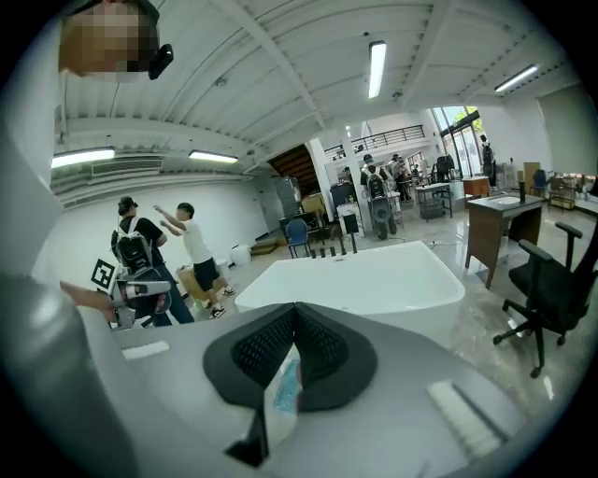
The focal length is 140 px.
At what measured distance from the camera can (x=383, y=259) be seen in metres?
1.043

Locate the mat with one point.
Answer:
(285, 387)

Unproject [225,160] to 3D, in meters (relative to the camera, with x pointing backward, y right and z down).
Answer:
(-2.702, -1.564, -1.662)

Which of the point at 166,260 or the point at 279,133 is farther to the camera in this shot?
the point at 279,133

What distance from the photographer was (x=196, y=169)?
10.249 feet

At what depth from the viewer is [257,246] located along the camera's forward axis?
14.633 ft

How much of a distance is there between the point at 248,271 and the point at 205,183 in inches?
108.04

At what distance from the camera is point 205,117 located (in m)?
1.598

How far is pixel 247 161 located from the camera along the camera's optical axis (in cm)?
371.1

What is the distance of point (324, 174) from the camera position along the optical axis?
166.42 inches

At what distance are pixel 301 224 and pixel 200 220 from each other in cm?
264.3

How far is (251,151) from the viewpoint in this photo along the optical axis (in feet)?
9.130

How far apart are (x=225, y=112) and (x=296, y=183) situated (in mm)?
2886

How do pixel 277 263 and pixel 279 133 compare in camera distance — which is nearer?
pixel 277 263

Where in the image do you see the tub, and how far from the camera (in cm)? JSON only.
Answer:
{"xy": [364, 276], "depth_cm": 111.8}

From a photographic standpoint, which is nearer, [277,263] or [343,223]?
[277,263]

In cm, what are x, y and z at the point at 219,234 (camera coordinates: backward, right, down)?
(-375.1, -222.4, -3.0)

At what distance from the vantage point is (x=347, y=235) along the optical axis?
10.185 feet

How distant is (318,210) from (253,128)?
2.373 metres
